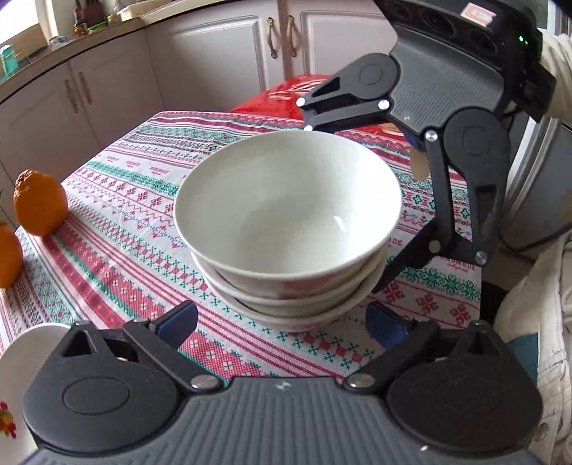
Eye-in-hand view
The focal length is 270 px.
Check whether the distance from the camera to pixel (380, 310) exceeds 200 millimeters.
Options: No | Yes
No

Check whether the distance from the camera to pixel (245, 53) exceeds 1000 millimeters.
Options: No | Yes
No

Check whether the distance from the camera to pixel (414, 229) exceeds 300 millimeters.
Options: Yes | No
No

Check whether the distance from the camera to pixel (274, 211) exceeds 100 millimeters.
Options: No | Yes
Yes

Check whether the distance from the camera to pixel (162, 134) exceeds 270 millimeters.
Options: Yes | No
Yes

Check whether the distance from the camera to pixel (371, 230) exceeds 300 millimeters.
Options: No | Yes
No

